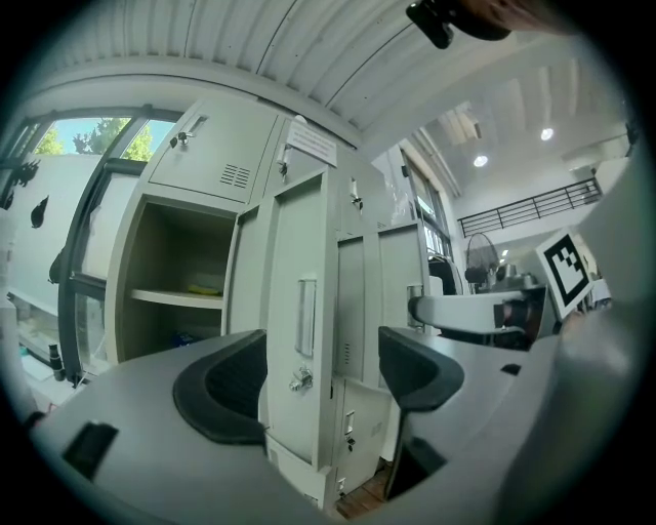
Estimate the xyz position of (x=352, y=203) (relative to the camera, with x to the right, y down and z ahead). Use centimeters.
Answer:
(10.0, -20.7, 57.3)

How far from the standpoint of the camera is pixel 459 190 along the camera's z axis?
4.796 metres

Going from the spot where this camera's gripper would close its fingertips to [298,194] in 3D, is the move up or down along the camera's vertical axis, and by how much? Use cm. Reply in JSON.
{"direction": "up", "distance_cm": 15.5}

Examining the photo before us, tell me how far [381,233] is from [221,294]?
0.620 meters

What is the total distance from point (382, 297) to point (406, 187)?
2.400 metres

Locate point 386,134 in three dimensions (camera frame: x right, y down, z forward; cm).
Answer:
(60.1, -121.5, 123.8)

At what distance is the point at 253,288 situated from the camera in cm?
23.9

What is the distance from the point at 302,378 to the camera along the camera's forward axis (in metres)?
0.146

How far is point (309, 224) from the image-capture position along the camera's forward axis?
20.4cm

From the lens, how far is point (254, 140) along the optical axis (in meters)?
0.384

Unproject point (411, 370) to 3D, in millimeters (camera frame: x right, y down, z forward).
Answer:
(38, 51, 55)

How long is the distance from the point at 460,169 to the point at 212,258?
6.955 m

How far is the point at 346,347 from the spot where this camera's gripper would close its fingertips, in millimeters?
364

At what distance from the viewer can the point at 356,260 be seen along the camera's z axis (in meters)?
0.442

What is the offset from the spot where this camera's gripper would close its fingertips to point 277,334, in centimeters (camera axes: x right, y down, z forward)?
(-7.6, 5.4, 8.6)

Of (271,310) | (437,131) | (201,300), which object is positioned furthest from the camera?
(437,131)

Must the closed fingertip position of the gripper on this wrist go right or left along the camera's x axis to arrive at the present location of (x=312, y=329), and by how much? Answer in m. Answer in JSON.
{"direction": "left", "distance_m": 0.023}

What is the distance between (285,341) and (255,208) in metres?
0.260

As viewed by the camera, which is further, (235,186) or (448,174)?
(448,174)

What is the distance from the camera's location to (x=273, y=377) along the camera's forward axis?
0.182 meters

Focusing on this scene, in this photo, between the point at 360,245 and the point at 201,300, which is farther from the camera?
the point at 360,245

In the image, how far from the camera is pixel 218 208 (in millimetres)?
311

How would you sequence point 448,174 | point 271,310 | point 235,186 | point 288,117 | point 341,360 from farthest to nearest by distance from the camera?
point 448,174 → point 288,117 → point 341,360 → point 235,186 → point 271,310

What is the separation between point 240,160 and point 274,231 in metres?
0.289

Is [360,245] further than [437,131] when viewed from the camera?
No

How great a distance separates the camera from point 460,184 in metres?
4.547

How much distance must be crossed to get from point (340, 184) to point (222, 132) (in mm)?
434
